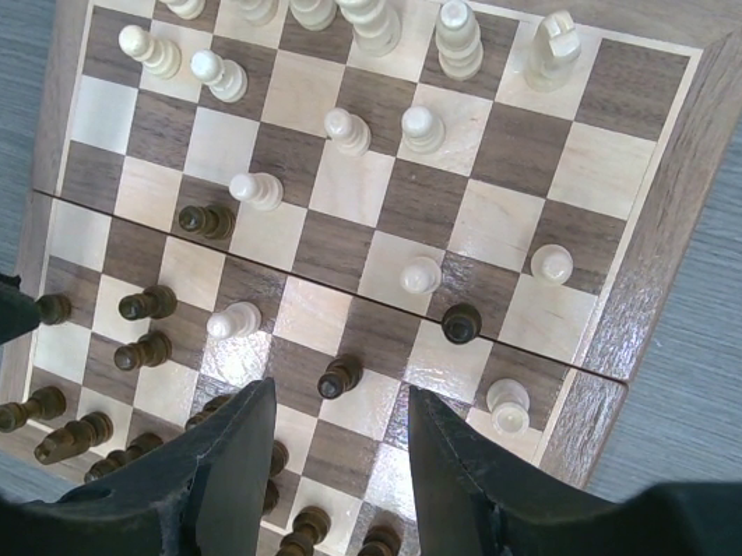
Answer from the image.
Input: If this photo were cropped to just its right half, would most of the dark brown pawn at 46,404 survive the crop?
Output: no
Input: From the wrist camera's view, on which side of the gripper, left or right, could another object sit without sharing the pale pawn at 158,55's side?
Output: right
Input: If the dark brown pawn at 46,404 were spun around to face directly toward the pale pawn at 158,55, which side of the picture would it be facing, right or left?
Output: right
